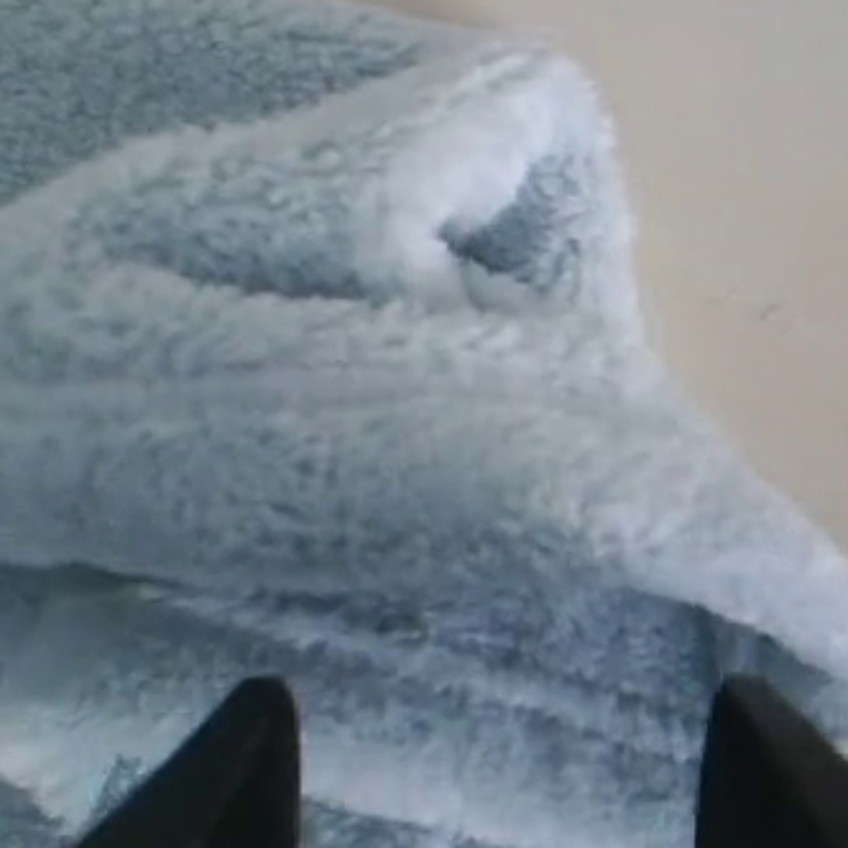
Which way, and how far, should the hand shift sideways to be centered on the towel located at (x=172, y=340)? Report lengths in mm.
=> My estimate is 35 millimeters left.
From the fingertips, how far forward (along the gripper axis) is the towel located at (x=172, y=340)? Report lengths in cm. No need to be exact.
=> 3 centimeters more.
